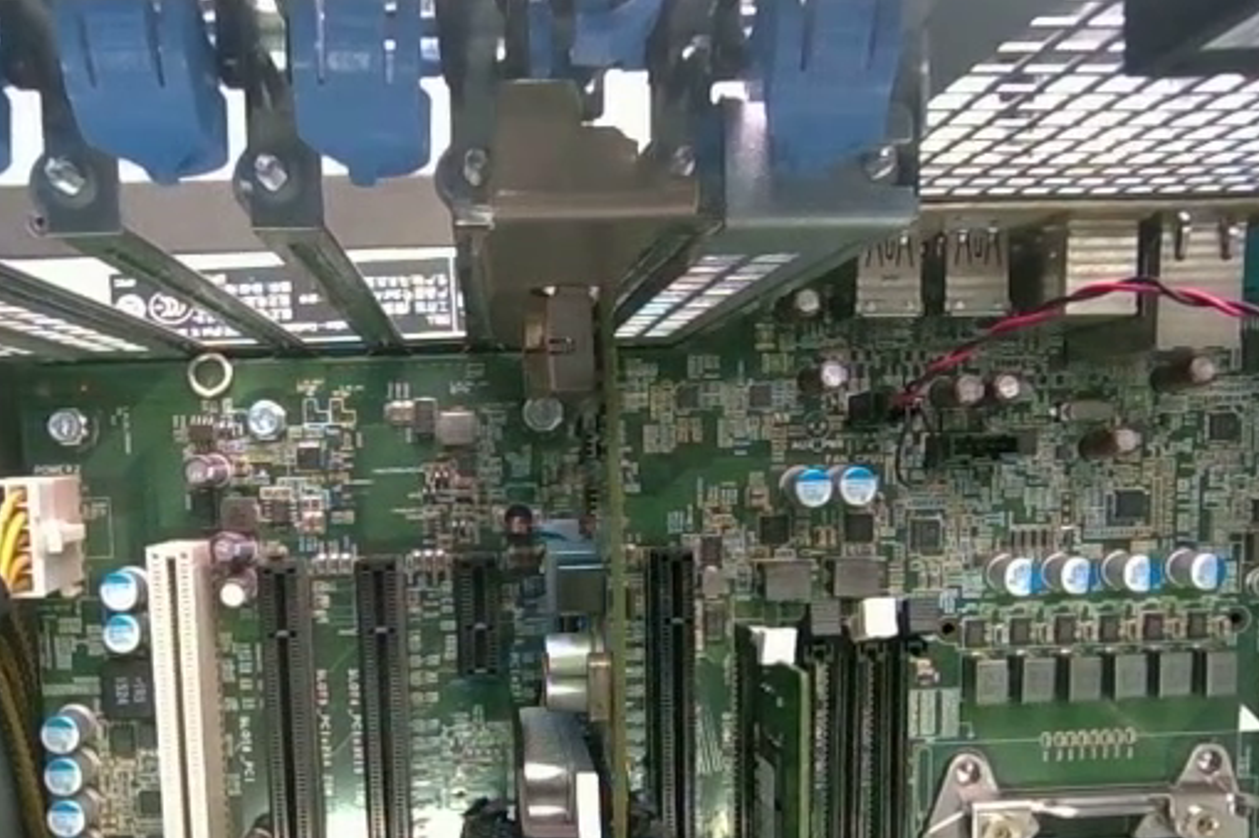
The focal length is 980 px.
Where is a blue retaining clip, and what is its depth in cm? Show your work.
Location: (367, 65)
Edge pixels: (291, 88), (419, 80)
Apparent span = √((419 - 291)² + (88 - 80)²) = 128 px
Actual span ≈ 1.1 cm
Distance = focal length × actual span / apparent span = 980 × 1.1 / 128 = 8.4 cm
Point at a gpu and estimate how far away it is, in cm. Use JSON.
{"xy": [567, 807], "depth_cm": 13.1}
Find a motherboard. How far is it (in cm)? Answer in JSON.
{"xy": [913, 510], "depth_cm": 21.2}
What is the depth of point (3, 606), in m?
0.168
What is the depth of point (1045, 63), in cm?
10.9
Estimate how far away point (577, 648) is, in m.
0.150
